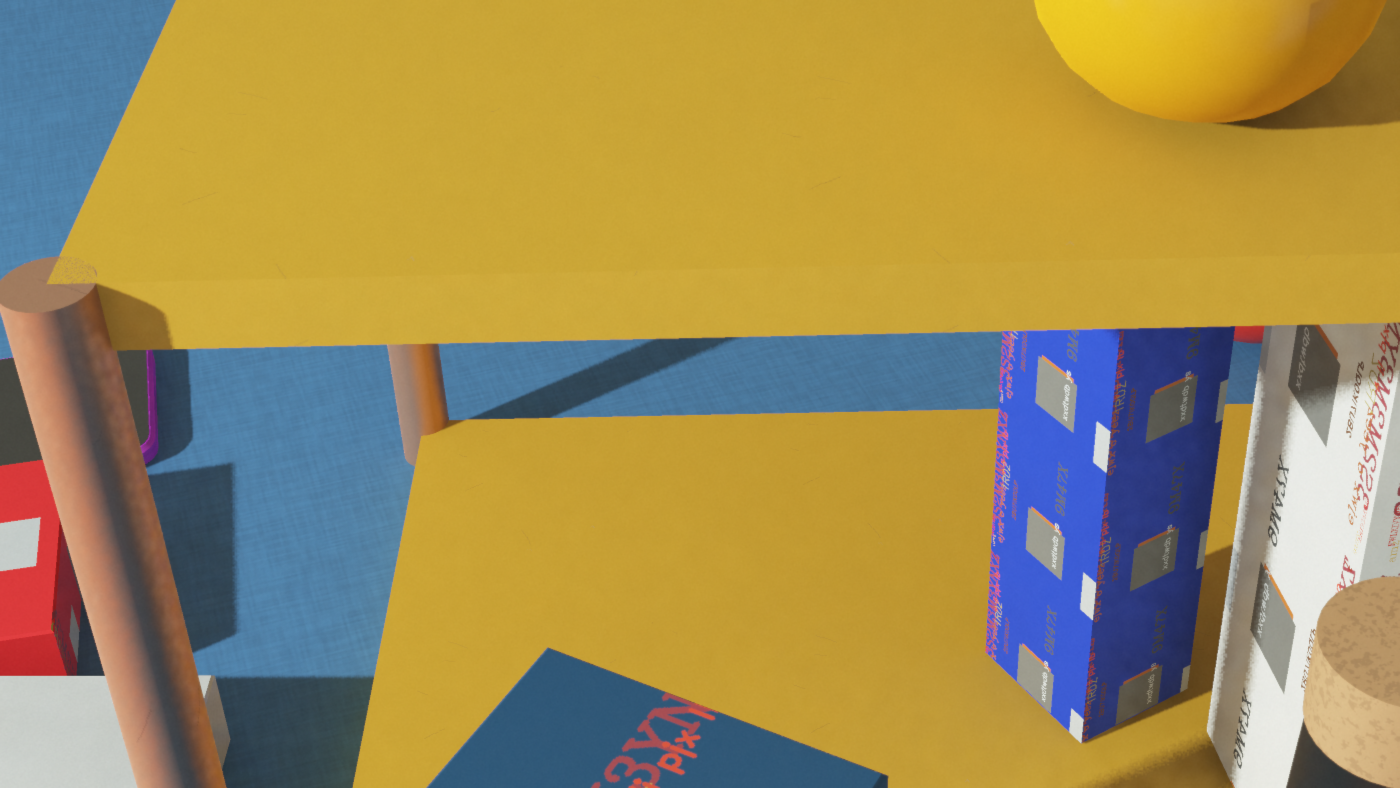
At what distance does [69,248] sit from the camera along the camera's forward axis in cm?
37.5

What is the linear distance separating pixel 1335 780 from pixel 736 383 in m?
0.450

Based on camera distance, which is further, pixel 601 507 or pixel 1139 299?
pixel 601 507

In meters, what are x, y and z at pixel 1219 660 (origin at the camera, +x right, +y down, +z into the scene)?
(0.142, 0.073, 0.596)

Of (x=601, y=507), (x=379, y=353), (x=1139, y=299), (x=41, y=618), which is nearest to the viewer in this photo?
(x=1139, y=299)

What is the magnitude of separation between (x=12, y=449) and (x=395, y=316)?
1.396 ft

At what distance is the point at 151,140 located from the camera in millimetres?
404

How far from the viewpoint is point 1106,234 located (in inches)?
14.40

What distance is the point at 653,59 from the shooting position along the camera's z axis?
1.380ft

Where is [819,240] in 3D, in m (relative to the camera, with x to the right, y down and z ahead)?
(0.020, -0.026, 0.368)

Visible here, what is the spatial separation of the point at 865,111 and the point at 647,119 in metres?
0.040

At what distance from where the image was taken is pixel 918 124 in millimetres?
397

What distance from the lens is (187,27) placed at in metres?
0.439

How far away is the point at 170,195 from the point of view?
38.8cm

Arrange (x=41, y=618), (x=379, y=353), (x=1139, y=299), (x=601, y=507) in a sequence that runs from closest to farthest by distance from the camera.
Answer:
(x=1139, y=299), (x=41, y=618), (x=601, y=507), (x=379, y=353)

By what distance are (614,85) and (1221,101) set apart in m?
0.113

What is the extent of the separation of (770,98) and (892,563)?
0.968 ft

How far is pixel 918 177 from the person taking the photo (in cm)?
38.2

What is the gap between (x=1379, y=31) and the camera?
418mm

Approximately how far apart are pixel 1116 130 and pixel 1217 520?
0.320 m

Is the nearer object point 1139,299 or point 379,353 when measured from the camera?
point 1139,299

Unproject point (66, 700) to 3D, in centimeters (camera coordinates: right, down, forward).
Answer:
(-18.2, 8.8, 62.4)

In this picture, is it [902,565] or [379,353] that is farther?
[379,353]
